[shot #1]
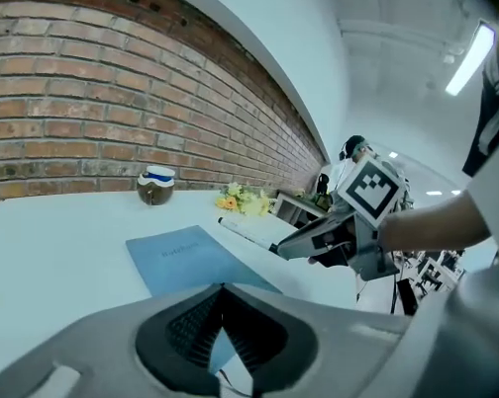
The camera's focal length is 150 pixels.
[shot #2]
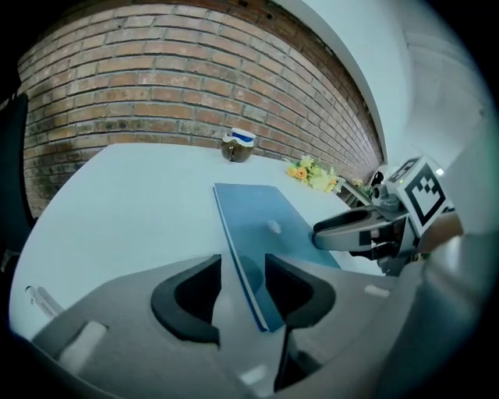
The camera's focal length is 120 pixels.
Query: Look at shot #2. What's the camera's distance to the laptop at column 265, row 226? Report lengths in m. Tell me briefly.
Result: Estimated at 0.160 m.
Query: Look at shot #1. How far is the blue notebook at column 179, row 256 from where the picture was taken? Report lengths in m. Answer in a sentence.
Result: It's roughly 0.203 m from the lens.
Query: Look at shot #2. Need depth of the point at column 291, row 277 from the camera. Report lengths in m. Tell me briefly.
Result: Roughly 0.072 m from the viewpoint.
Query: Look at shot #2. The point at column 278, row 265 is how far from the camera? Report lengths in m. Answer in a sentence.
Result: It's 0.088 m away.
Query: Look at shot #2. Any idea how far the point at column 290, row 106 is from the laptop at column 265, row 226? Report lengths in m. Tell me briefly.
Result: Roughly 0.620 m.
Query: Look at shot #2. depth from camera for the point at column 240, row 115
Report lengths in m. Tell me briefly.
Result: Maybe 0.443 m.
